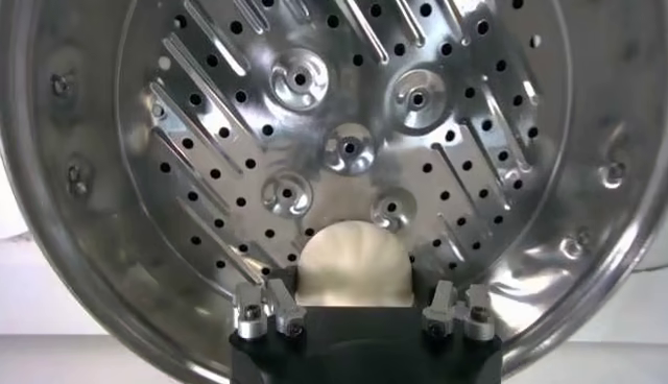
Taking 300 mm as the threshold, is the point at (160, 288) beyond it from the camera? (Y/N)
N

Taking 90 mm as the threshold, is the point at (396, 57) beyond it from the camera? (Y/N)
Y

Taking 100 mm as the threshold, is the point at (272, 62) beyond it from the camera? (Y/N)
Y

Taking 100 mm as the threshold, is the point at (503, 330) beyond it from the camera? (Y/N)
Y

